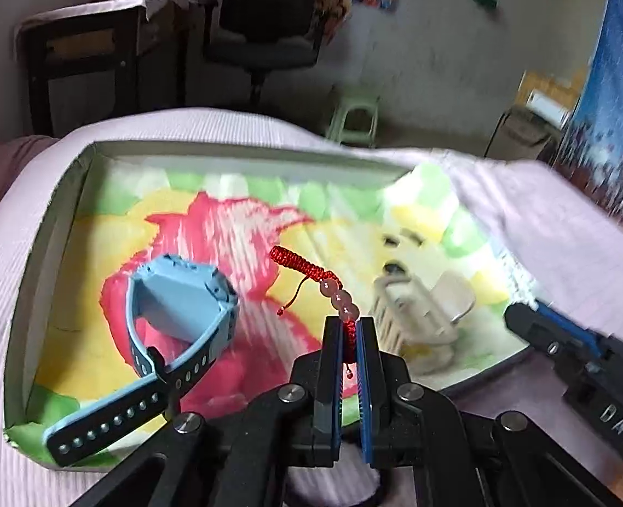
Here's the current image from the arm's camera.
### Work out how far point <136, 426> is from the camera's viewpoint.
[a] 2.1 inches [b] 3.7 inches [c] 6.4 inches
[b] 3.7 inches

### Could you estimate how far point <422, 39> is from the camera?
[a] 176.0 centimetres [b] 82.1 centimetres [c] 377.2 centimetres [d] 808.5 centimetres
[a] 176.0 centimetres

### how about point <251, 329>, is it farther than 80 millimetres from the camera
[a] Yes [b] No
[a] Yes

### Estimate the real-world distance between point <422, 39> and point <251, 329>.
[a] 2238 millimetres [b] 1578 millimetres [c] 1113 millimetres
[a] 2238 millimetres

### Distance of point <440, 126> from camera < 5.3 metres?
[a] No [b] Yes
[b] Yes

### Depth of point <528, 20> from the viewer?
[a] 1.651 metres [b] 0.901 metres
[a] 1.651 metres

